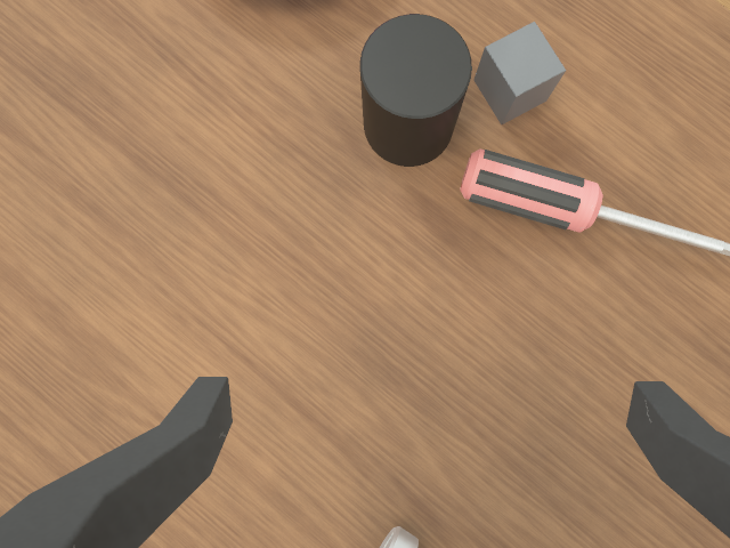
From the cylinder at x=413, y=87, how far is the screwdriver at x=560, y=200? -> A string stretched from the cylinder at x=413, y=87 to the screwdriver at x=560, y=200 would measure 3.2 inches.
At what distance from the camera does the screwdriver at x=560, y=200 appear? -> Along the camera's viewing axis, the screwdriver at x=560, y=200 is 9.5 inches out.
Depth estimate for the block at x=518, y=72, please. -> The estimated depth of the block at x=518, y=72 from the camera is 9.6 inches.
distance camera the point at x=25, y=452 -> From the viewpoint of this photo, the point at x=25, y=452 is 10.0 inches away.
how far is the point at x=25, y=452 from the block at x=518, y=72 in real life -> Between the block at x=518, y=72 and the point at x=25, y=452, the distance is 10.6 inches.
